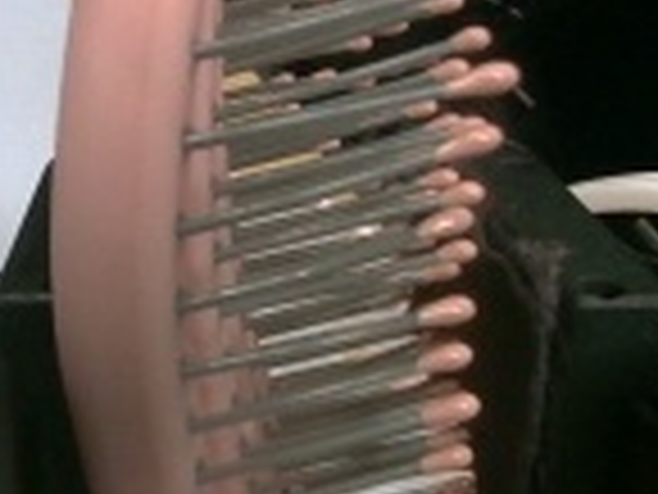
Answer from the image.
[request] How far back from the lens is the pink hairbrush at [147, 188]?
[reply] Around 66 mm.
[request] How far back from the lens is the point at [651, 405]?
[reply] Around 82 mm.
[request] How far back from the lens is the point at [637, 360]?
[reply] Around 81 mm.
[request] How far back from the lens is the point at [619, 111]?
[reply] Around 1702 mm.
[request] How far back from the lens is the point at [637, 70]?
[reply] Around 1688 mm.
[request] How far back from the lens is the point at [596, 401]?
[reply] Around 82 mm.
